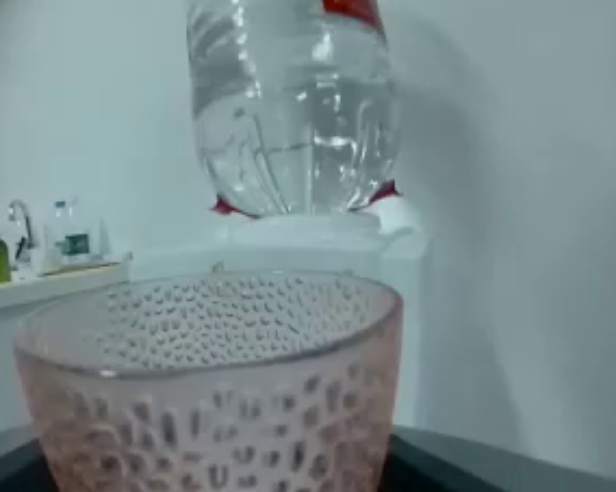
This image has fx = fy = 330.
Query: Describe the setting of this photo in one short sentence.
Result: It is an indoor room with pale walls, a water dispenser and a counter with a faucet.
Query: The cup seen at (217,454): less than 1 inch from camera?
Result: No
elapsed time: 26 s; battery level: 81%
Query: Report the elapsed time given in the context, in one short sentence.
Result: The elapsed time is 26 seconds.
Query: Give me the depth of the point at (287,204). Reply in plain English.
Result: About 13.3 inches from the camera.
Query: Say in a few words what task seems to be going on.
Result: Getting water from a dispenser
Query: How far from the camera would you say the point at (345,37) is? Reply in plain English.
Result: 12.1 inches, roughly.
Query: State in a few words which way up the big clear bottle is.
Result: Upside down
Query: Checking: how far is the point at (159,211) from the cup seen at (217,454)? Reply in plain English.
Result: About 28.1 inches, straight-line.
